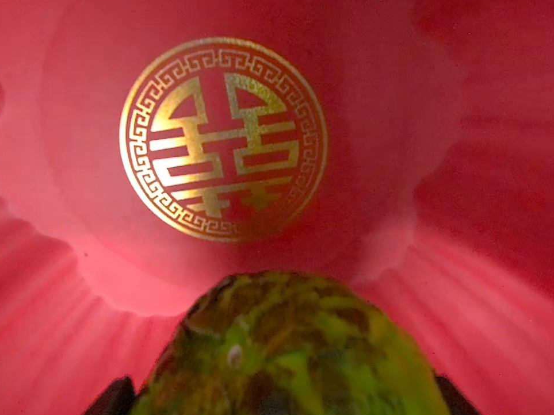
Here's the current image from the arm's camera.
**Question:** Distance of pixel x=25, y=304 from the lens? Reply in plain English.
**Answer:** Close to 124 mm.

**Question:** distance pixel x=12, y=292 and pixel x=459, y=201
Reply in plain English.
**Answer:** About 142 mm, straight-line.

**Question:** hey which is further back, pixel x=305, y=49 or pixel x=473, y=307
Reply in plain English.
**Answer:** Pixel x=473, y=307 sits farther back.

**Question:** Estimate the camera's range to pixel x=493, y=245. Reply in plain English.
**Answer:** The camera is 119 mm from pixel x=493, y=245.

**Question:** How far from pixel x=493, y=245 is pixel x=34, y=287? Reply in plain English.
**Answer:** Straight line: 144 mm.

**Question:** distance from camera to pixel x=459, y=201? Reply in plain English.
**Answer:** 121 mm.

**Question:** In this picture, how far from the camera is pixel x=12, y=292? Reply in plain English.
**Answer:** Around 121 mm.

